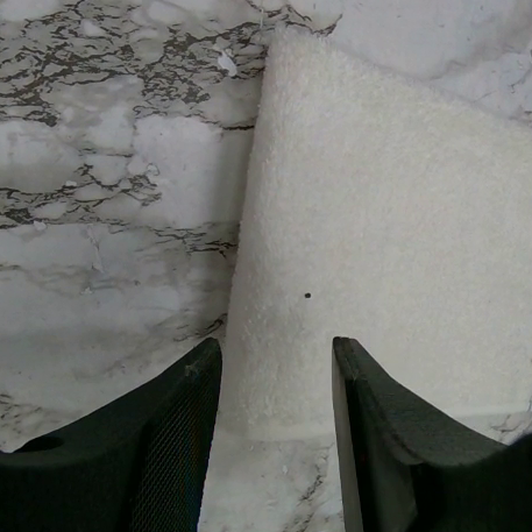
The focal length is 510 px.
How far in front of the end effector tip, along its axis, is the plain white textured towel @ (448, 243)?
9.7 centimetres.
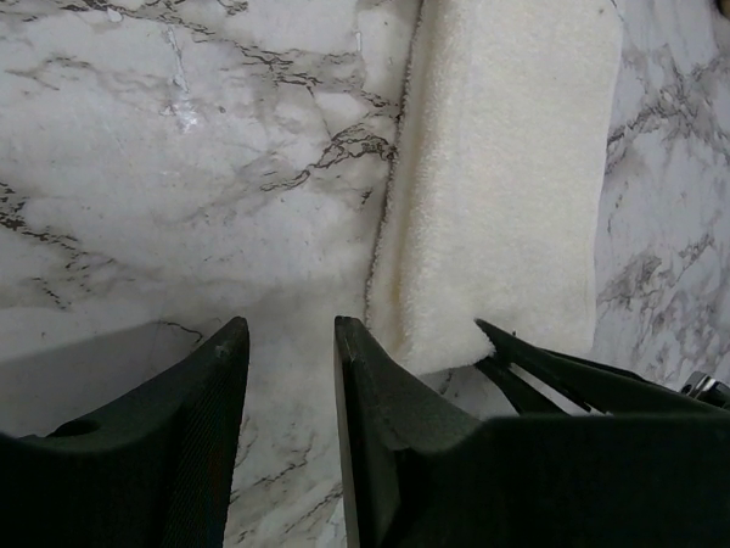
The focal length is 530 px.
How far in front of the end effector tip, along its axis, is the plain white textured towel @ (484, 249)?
7.0 centimetres.
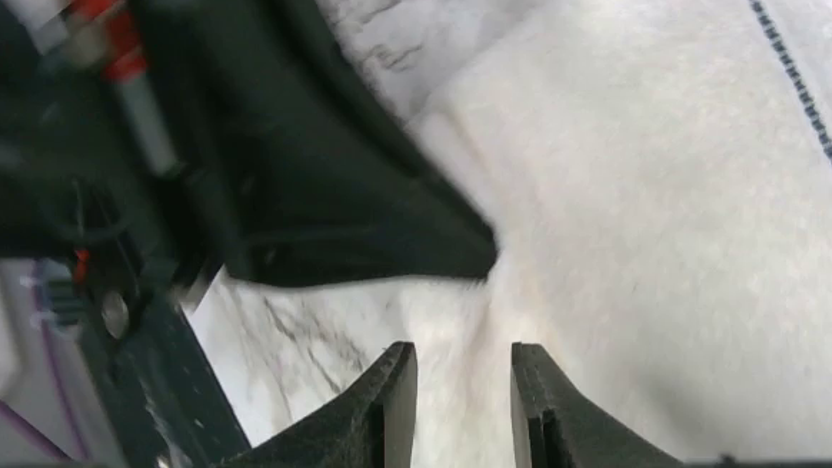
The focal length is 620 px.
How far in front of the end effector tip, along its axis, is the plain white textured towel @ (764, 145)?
4.6 centimetres.
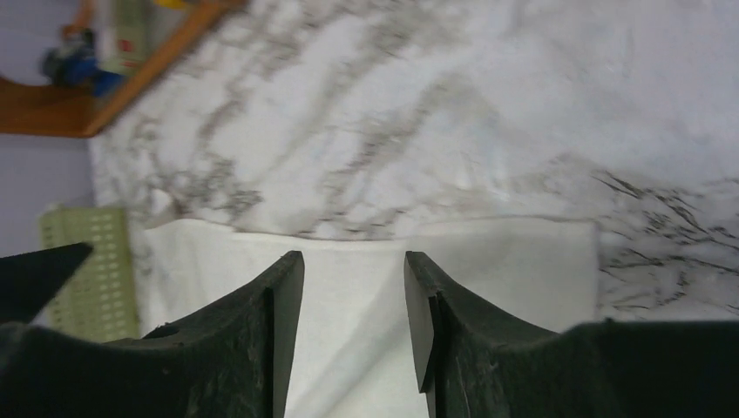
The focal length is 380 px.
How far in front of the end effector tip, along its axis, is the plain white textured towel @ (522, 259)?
1.9 centimetres.
